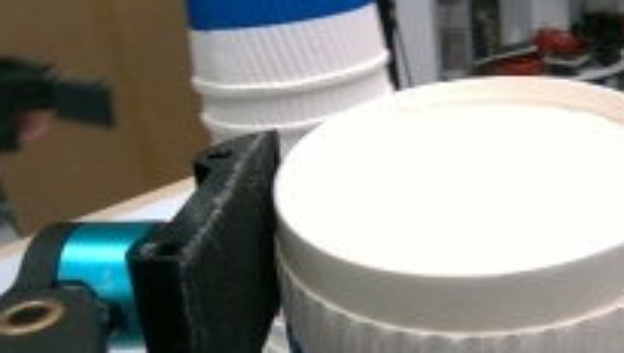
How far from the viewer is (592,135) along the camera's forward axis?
0.313ft

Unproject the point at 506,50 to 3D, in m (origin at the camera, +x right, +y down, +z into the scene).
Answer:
(0.936, -0.608, 3.097)

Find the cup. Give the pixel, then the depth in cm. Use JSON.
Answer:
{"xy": [497, 351], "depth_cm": 6.8}

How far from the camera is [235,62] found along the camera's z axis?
9.80 inches

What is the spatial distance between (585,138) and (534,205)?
22 mm

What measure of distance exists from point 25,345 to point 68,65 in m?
2.04

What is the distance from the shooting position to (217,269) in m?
0.08

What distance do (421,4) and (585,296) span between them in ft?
7.96

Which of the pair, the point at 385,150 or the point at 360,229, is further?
the point at 385,150

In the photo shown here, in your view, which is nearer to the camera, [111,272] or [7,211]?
[111,272]

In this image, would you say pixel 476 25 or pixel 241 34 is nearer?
pixel 241 34

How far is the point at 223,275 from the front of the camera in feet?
0.27

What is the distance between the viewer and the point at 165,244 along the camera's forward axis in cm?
7.6

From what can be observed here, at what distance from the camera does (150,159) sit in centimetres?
212.8

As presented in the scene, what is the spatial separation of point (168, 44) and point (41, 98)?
1.76m

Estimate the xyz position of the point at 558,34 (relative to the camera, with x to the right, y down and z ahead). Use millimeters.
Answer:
(1156, -668, 2988)

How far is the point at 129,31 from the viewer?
2.03 m

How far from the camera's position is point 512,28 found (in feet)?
10.51
